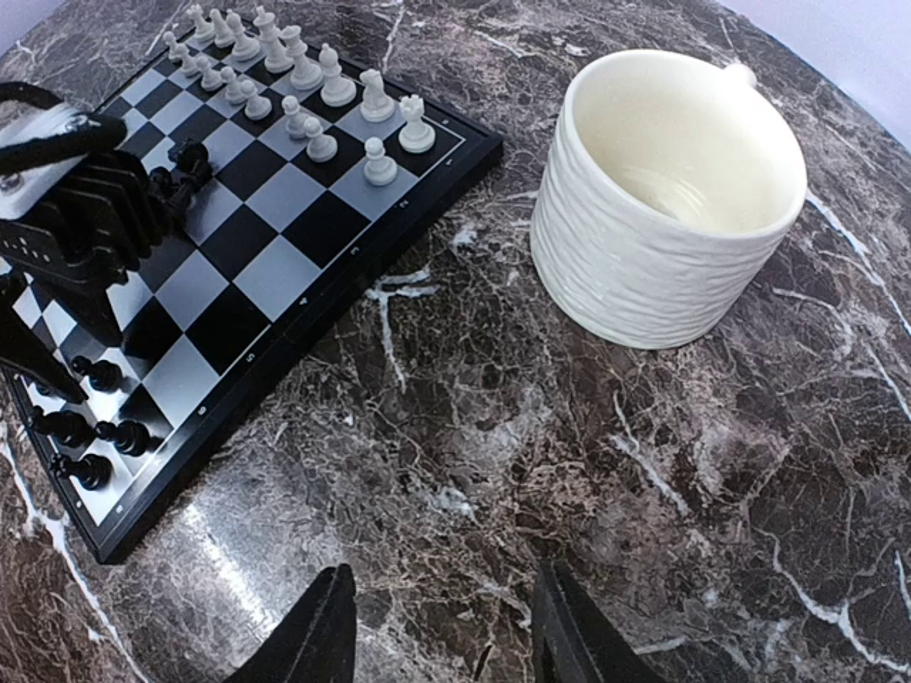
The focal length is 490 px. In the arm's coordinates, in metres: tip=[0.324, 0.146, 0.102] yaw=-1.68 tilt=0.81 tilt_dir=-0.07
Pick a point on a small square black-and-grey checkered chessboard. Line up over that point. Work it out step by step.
Small square black-and-grey checkered chessboard: pixel (289, 235)
Where the gripper would land: (457, 556)
Gap right in the image ≈ -0.076 m
Gap up in the image ≈ 0.139 m
Image right, in the arm's axes = (cos(yaw), sin(yaw)) = (cos(-1.68), sin(-1.68)) = (-0.109, -0.994)
Image up, in the arm's axes = (-sin(yaw), cos(yaw)) = (0.994, -0.109)
Move = gap right × image right + gap up × image up = -0.076 × (-0.109, -0.994) + 0.139 × (0.994, -0.109) = (0.146, 0.060) m
Goal = tip + move = (0.324, 0.146) + (0.146, 0.060) = (0.470, 0.206) m
Length of the move = √(0.146² + 0.060²) = 0.158 m
Lined up to begin with (within 0.02 m)? 0.158 ≥ 0.02, so no
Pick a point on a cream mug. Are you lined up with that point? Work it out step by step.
Cream mug: pixel (672, 192)
Where the gripper would land: (457, 556)
Gap right in the image ≈ 0.100 m
Gap up in the image ≈ 0.146 m
Image right, in the arm's axes = (cos(yaw), sin(yaw)) = (cos(-1.68), sin(-1.68)) = (-0.109, -0.994)
Image up, in the arm's axes = (-sin(yaw), cos(yaw)) = (0.994, -0.109)
Move = gap right × image right + gap up × image up = 0.100 × (-0.109, -0.994) + 0.146 × (0.994, -0.109) = (0.134, -0.115) m
Goal = tip + move = (0.324, 0.146) + (0.134, -0.115) = (0.458, 0.031) m
Length of the move = √(0.134² + (-0.115)²) = 0.177 m
Lined up (within 0.02 m)? 0.177 ≥ 0.02, so no
